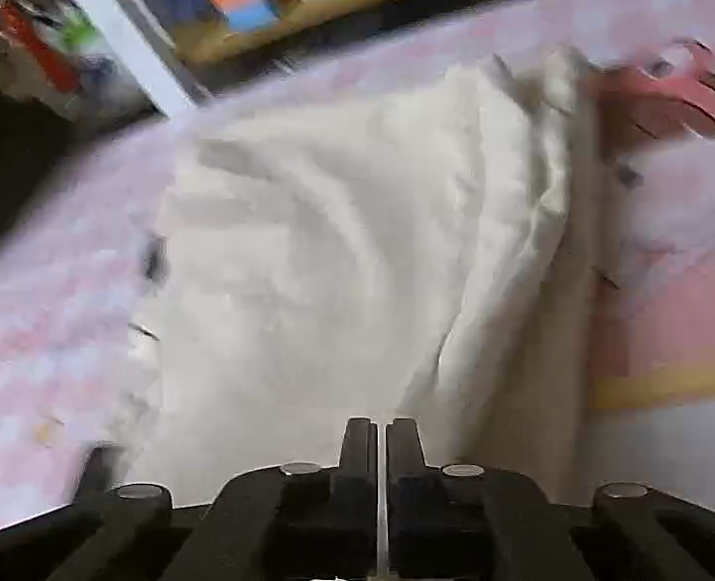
Depth to the spot at (x=636, y=231), please. Answer in a sentence. Answer: The camera is 29.2 centimeters from the spot at (x=636, y=231).
Check whether the spot at (x=485, y=366) lies at a greater depth than the spot at (x=1, y=425). (Y/N) Answer: N
Compare the depth of the spot at (x=33, y=195) and the spot at (x=589, y=176); which is closer to the camera? Tell me briefly. Answer: Closer: the spot at (x=589, y=176)
Which is closer to where the photo was taken from, the spot at (x=259, y=72) or the spot at (x=263, y=292)? Answer in a sentence. Answer: The spot at (x=263, y=292) sits closer.
The spot at (x=636, y=231) to the spot at (x=485, y=366), how far? Answer in a sentence. Answer: That's roughly 9.9 centimeters.
